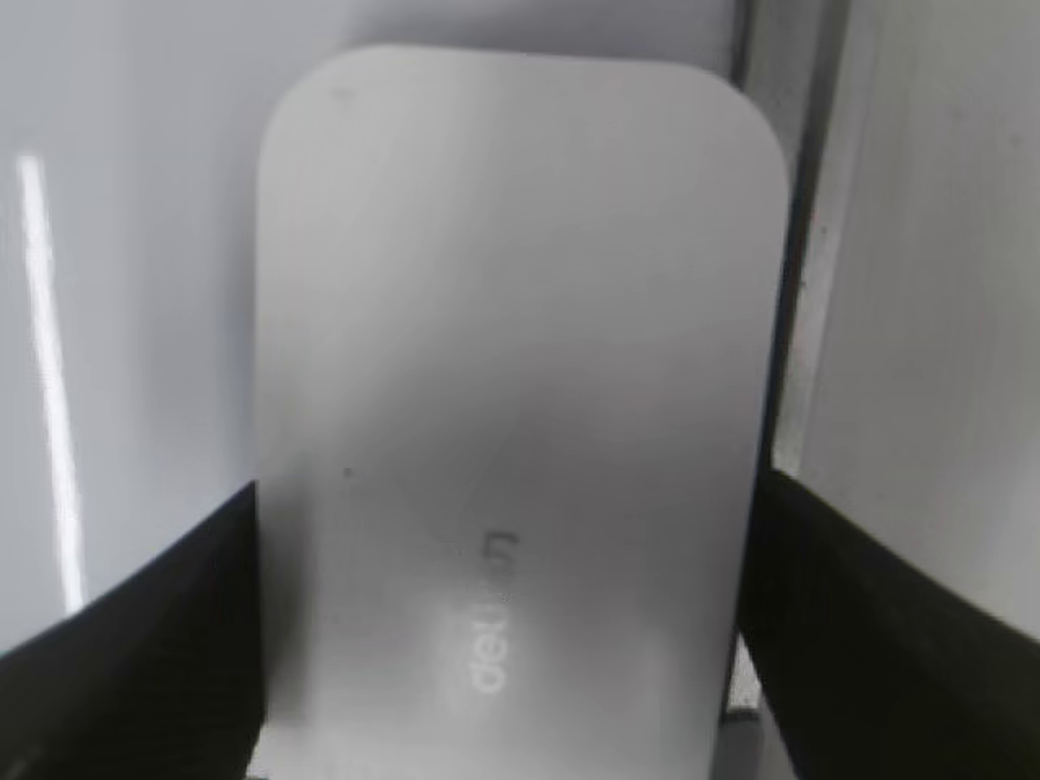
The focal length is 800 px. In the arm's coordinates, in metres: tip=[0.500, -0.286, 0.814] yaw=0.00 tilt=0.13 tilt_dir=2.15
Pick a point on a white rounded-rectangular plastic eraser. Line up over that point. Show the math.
White rounded-rectangular plastic eraser: at (517, 252)
Where the gripper would land: (516, 527)
Offset right in the picture ≈ 0.000 m
Offset up in the picture ≈ 0.044 m
Picture right, in the arm's axes = (cos(yaw), sin(yaw)) = (cos(0.00), sin(0.00)) = (1.000, 0.000)
Picture up, in the arm's axes = (-sin(yaw), cos(yaw)) = (0.000, 1.000)
Move = offset right * picture right + offset up * picture up = 0.000 * (1.000, 0.000) + 0.044 * (0.000, 1.000) = (0.000, 0.044) m
Target = tip + move = (0.500, -0.286) + (0.000, 0.044) = (0.500, -0.242) m
Distance to move = sqrt(0.000^2 + 0.044^2) = 0.044 m
Already lined up (within 0.02 m)? 0.044 >= 0.02, so no
